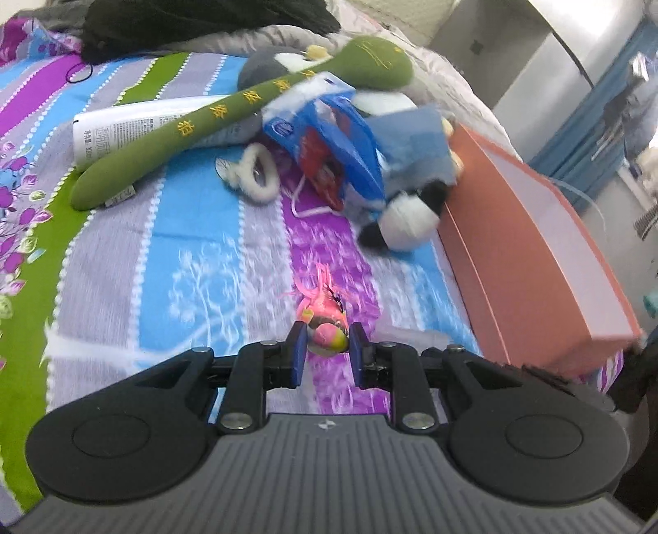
Q: What distance is the spot at <301, 109> from the camera at? Give it in cm. A rough figure will do.
A: 26 cm
Q: Guess how far the spot at <339, 71> is from the lens. Give it in cm. A rough figure will do.
A: 32 cm
Q: what depth is the striped bed at <198, 263> at
Give it in cm. A rough figure will do.
A: 22 cm
Q: How far into the scene is the small pink-and-yellow feathered toy at <327, 335>, counting from the camera? Give it in cm. A rough figure will do.
A: 14 cm
